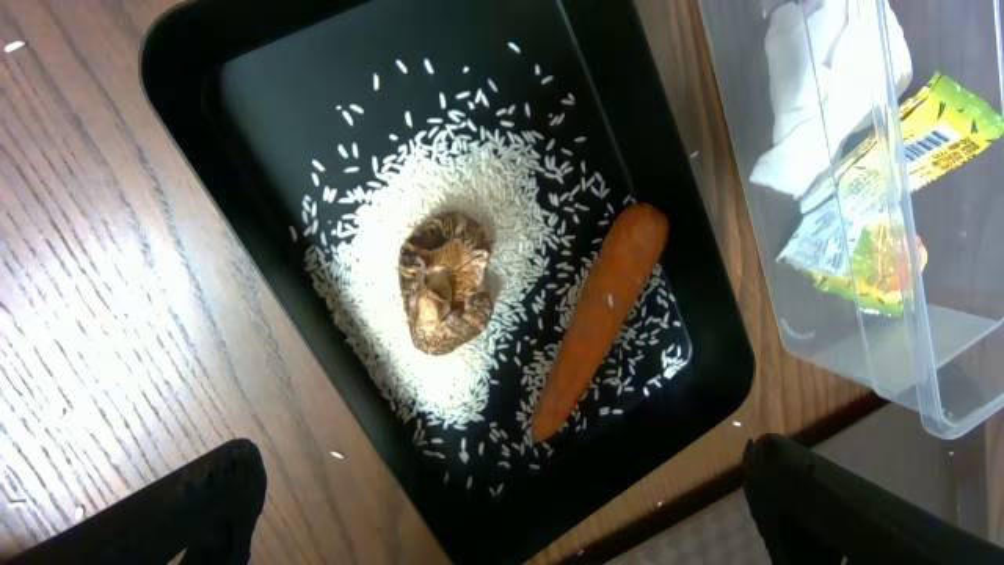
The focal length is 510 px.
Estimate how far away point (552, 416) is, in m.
0.27
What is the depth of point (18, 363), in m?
0.21
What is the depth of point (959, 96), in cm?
25.7
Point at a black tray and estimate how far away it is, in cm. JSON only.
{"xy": [214, 49], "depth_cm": 19.6}
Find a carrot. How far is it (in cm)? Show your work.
Pixel: (636, 237)
Edges: (532, 437), (654, 207)
Size in pixels = √((654 - 532)² + (437 - 207)²) = 260 px
True size ≈ 13.5 cm
Distance from the camera = focal length · true size / size in pixels = 510 · 13.5 / 260 = 26.5 cm
